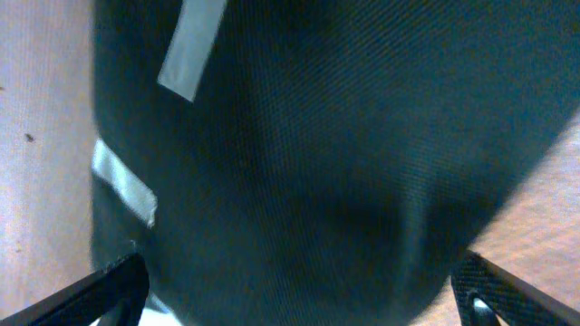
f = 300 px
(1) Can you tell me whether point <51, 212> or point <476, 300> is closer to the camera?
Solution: point <476, 300>
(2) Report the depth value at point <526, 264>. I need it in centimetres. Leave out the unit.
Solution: 10.2
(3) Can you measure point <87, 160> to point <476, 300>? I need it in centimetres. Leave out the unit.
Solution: 20.5
